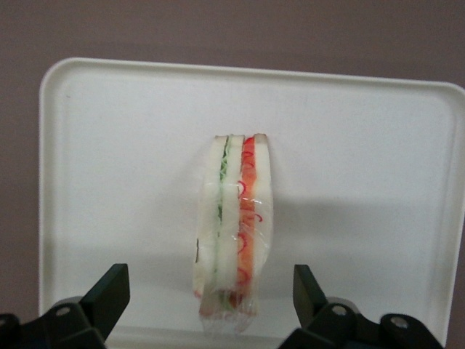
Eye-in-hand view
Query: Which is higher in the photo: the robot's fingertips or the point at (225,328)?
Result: The robot's fingertips.
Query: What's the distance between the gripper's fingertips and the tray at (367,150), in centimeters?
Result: 17.7 cm.
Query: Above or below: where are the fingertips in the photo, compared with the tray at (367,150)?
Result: Below.
